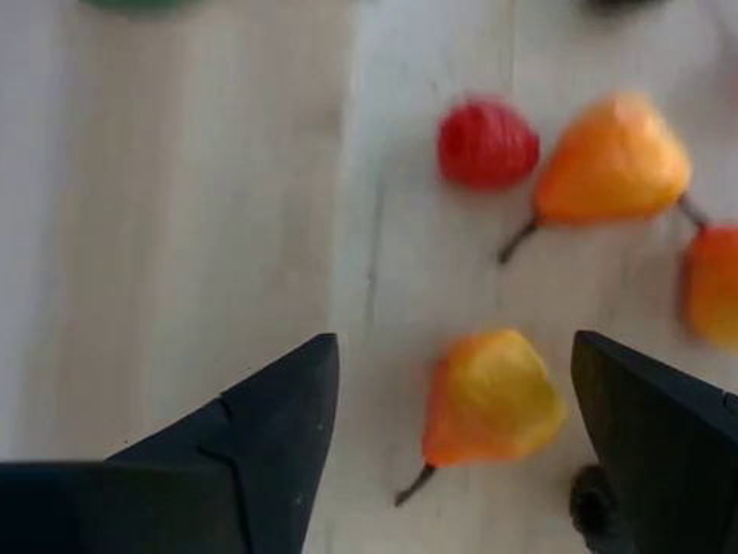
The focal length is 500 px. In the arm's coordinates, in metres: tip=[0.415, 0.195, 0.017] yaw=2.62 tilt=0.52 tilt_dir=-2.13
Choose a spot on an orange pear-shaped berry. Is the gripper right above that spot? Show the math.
Orange pear-shaped berry: pixel (492, 396)
Spot straight below the gripper: (468, 359)
Offset right in the image ≈ 0.004 m
Offset up in the image ≈ -0.008 m
Image right, in the arm's axes = (cos(yaw), sin(yaw)) = (cos(2.62), sin(2.62)) = (-0.867, 0.498)
Image up, in the arm's axes = (-sin(yaw), cos(yaw)) = (-0.498, -0.867)
Move = offset right × image right + offset up × image up = 0.004 × (-0.867, 0.498) + (-0.008) × (-0.498, -0.867) = (0.001, 0.009) m
Target = tip + move = (0.415, 0.195) + (0.001, 0.009) = (0.416, 0.204) m
Distance to move = √(0.001² + 0.009²) = 0.009 m
Lined up (within 0.02 m)? 0.009 < 0.02, so yes
